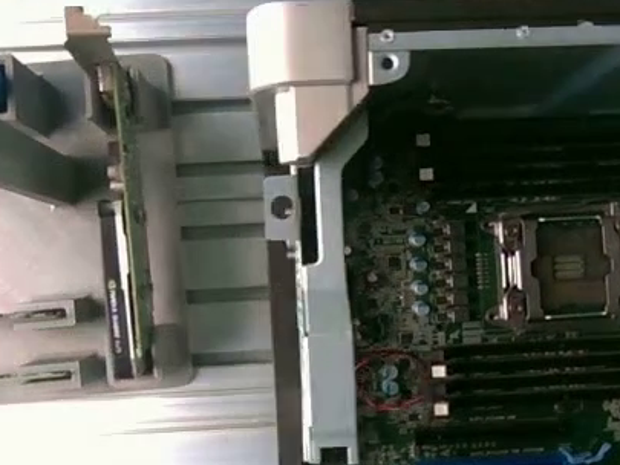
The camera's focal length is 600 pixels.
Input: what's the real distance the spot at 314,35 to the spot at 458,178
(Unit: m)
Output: 0.177 metres
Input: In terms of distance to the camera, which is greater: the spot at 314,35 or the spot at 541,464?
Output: the spot at 541,464
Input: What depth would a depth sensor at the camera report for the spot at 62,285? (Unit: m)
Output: 0.360 metres
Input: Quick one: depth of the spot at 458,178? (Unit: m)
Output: 0.367 metres
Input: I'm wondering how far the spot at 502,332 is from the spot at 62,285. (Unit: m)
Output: 0.268 metres
